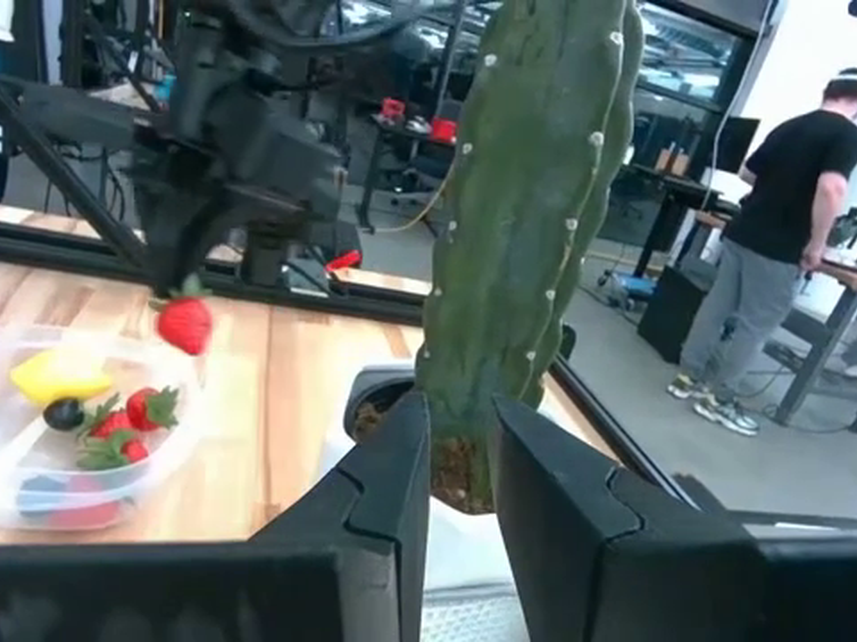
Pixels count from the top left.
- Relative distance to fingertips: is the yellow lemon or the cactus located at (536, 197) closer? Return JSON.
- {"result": "cactus"}
